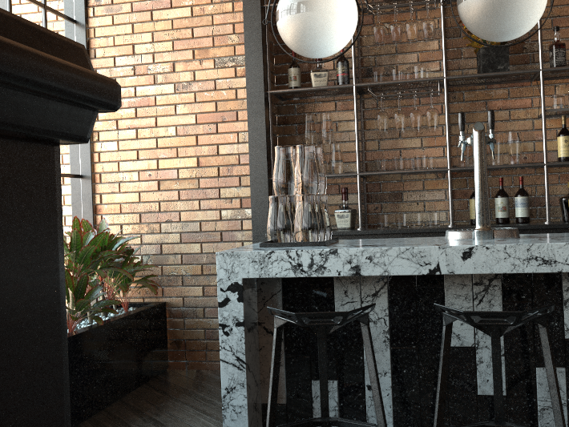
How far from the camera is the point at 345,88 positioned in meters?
4.72

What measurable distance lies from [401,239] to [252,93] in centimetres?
195

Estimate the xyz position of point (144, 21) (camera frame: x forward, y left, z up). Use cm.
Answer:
(480, 95, 131)

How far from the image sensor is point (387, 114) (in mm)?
4555

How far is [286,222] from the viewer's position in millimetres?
2904

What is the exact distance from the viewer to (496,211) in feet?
14.9

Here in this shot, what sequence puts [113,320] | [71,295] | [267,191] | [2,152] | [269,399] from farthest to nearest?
[267,191], [113,320], [71,295], [269,399], [2,152]

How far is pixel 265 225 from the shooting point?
15.2ft

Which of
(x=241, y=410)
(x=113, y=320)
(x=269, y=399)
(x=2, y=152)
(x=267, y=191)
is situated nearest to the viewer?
(x=2, y=152)

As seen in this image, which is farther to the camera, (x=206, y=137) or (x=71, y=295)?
(x=206, y=137)

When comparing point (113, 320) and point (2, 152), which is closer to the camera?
point (2, 152)

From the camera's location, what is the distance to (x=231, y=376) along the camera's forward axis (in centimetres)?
269

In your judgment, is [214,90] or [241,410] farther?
[214,90]

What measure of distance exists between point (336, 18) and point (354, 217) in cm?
208

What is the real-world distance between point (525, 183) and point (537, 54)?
85 cm

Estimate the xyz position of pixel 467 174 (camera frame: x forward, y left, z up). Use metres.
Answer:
(4.76, -1.22, 0.26)

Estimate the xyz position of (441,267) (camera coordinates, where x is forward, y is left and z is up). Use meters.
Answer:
(2.52, -0.55, -0.19)

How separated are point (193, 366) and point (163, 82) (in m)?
1.93

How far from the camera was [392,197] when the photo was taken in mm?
4874

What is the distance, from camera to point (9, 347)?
0.35 m

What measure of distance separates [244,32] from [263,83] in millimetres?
363

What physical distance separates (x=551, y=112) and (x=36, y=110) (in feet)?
15.1

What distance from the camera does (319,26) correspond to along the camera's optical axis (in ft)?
9.18
